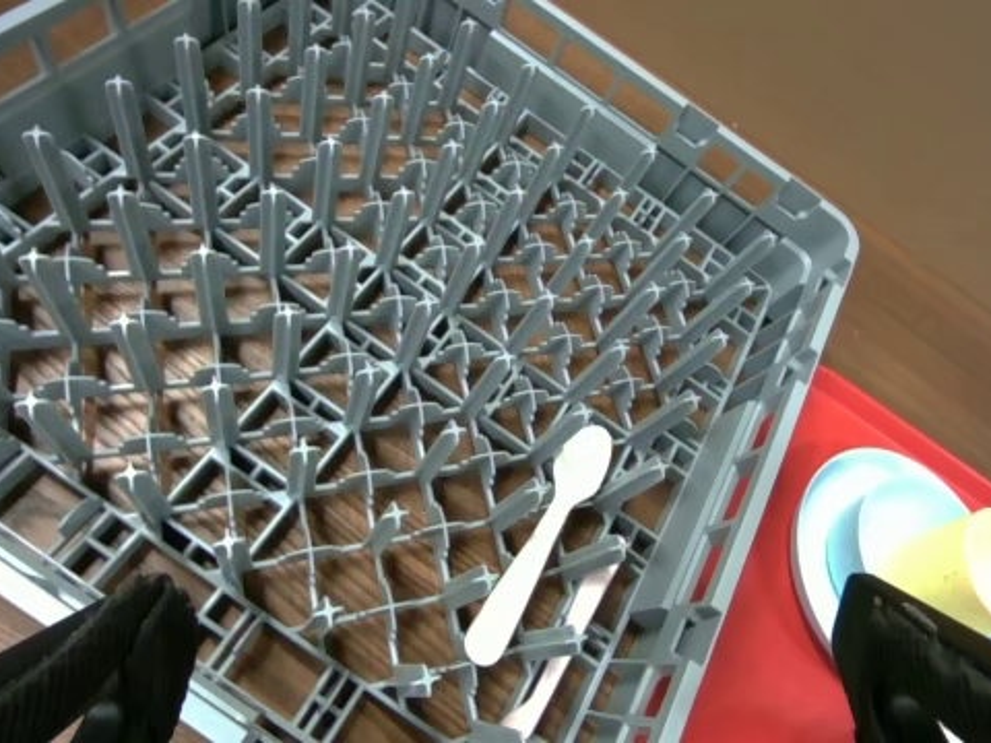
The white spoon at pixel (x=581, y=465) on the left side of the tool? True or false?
false

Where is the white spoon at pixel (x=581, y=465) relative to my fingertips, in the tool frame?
right by 4.1 centimetres / down by 16.2 centimetres / forward by 27.8 centimetres

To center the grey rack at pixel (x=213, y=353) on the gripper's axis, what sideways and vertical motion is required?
left by 18.2 centimetres / down by 9.5 centimetres

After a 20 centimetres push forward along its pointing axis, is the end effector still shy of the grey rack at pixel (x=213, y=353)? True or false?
true

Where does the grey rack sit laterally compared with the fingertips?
left by 18.2 centimetres

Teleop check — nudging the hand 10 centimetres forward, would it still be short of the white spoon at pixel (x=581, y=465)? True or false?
true

